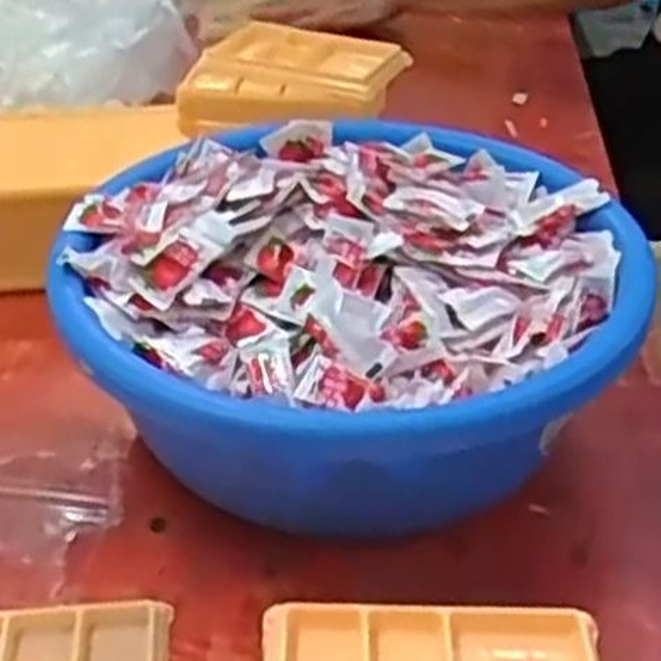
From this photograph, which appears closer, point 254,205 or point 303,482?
point 303,482

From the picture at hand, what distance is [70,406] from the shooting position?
0.685 meters

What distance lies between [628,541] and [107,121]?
19.66 inches

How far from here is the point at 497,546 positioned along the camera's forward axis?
0.587 meters

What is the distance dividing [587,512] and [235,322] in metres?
0.218

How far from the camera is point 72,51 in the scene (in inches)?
37.32

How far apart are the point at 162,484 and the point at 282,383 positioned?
97 millimetres

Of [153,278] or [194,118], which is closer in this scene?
[153,278]

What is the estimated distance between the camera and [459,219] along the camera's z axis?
63.4 centimetres

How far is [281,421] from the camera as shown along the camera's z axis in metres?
0.489

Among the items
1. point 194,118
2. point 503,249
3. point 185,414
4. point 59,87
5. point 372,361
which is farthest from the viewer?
point 59,87

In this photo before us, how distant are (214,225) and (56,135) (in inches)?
11.93

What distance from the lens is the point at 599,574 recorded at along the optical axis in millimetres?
573

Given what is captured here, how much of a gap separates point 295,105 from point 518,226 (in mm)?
196

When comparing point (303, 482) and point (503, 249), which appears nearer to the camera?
point (303, 482)

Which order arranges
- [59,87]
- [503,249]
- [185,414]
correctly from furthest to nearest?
[59,87]
[503,249]
[185,414]

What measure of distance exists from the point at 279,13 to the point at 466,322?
2.374ft

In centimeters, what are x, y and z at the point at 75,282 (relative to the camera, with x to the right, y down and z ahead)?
(-13.4, -2.5, 57.6)

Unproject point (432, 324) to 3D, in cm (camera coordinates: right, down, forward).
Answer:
(5.4, -0.3, 58.8)

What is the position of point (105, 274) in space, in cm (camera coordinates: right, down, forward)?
(-11.9, -3.0, 58.1)

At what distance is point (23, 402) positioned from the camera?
0.693 m

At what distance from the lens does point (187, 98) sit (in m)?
0.773

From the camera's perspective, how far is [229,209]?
621 mm
